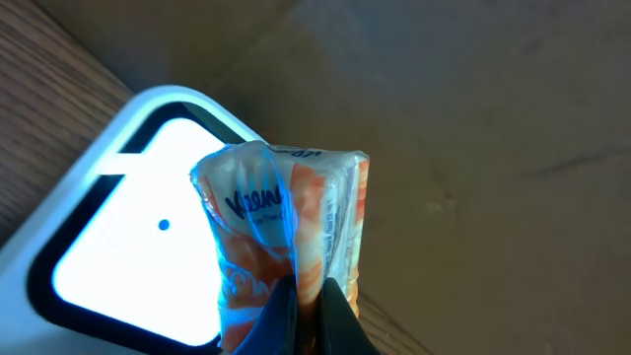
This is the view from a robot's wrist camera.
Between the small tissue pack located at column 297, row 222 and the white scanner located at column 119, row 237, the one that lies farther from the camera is the white scanner.
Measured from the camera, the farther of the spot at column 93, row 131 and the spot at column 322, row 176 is the spot at column 93, row 131.
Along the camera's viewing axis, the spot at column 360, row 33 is 5.9 in out.
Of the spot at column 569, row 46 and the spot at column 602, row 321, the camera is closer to the spot at column 569, row 46.
